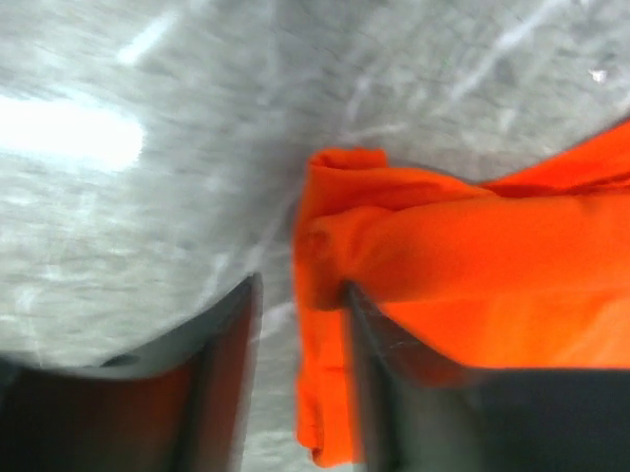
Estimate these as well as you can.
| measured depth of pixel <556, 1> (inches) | 6.4 |
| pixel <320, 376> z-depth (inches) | 8.2 |
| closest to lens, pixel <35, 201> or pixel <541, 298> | pixel <35, 201> |
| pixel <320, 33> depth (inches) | 5.8 |
